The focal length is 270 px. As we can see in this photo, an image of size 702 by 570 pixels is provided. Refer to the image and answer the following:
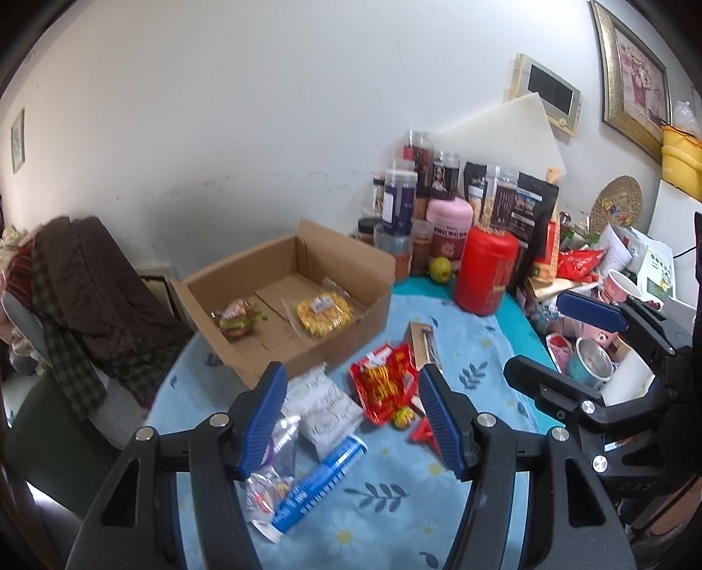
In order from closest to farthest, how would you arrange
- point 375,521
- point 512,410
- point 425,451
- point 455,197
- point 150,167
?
point 375,521 < point 425,451 < point 512,410 < point 455,197 < point 150,167

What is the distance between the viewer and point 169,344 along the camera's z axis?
0.731 m

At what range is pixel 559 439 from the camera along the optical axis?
55 millimetres

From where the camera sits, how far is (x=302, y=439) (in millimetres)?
278

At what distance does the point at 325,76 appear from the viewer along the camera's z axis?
0.468m

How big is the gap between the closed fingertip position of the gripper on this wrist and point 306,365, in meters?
0.182

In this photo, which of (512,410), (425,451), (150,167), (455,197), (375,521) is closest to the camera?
(375,521)

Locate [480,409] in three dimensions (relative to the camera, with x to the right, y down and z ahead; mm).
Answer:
(174, 151, 306)

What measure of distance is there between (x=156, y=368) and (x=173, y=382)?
0.479 m

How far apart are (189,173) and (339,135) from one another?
44.2 cm

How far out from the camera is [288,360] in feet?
0.893

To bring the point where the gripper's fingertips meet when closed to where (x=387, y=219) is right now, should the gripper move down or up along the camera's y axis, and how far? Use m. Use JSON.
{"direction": "up", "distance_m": 0.175}

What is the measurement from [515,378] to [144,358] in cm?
89.1

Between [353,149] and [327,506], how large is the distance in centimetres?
67.2

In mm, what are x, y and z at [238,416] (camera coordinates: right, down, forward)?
(-36, 39, 76)

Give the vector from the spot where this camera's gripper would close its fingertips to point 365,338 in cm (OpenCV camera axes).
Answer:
(2.2, 2.6, 25.7)

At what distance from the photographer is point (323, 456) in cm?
24.7

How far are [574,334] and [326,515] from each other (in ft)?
1.696

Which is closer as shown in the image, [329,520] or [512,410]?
[329,520]

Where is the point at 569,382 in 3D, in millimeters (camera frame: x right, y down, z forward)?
(94, 37, 82)

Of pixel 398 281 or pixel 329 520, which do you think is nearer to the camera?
pixel 329 520

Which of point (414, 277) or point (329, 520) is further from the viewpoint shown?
point (414, 277)

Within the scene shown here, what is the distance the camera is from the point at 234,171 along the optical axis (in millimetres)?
616

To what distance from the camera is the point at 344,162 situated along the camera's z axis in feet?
1.955

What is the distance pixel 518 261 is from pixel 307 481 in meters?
0.535

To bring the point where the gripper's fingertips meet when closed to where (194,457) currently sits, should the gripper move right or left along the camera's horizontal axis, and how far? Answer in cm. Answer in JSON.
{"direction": "left", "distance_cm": 4.3}

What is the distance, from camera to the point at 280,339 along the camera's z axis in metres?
0.403
